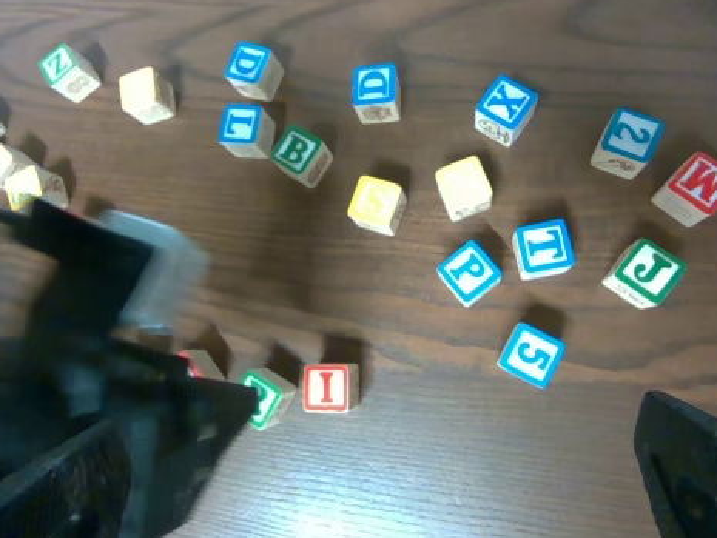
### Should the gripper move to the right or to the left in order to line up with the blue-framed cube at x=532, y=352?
right

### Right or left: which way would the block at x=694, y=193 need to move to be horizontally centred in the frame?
left

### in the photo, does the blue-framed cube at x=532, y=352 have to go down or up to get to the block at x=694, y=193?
up

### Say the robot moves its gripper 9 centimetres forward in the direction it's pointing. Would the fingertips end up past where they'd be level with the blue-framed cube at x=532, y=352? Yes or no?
no

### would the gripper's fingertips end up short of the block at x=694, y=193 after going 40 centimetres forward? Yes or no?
no

